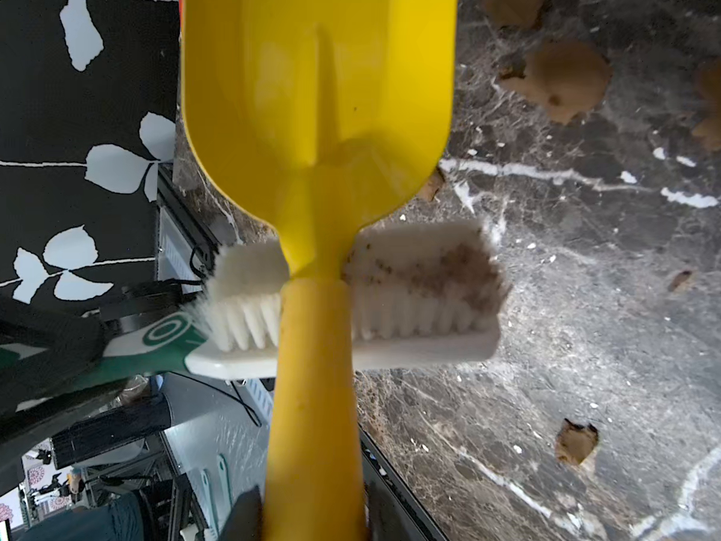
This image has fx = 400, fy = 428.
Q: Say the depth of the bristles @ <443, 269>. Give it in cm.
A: It's 11.6 centimetres away.
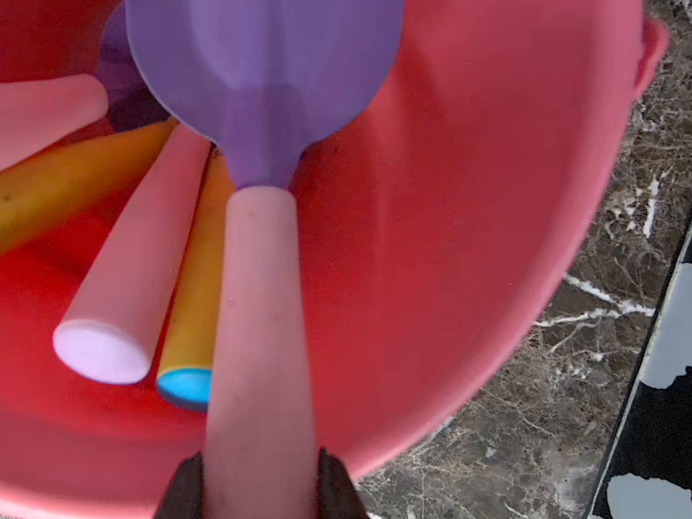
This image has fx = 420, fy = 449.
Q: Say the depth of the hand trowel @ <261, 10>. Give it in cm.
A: It's 10.5 centimetres away.
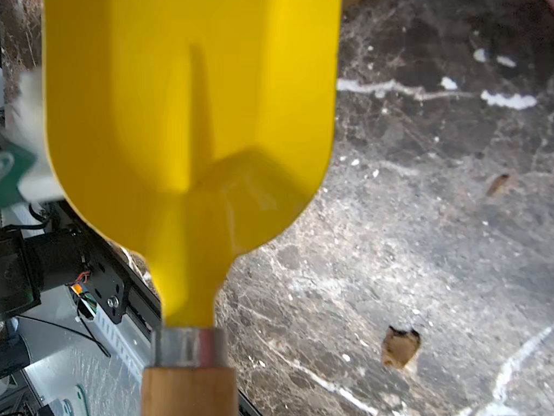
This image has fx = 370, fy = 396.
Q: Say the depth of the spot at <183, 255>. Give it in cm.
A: It's 8.5 centimetres away.
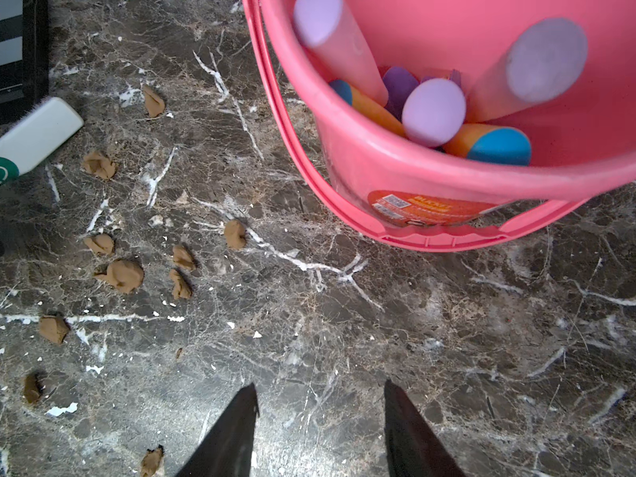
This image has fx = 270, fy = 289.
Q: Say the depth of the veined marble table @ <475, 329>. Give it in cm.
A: It's 25.0 centimetres away.
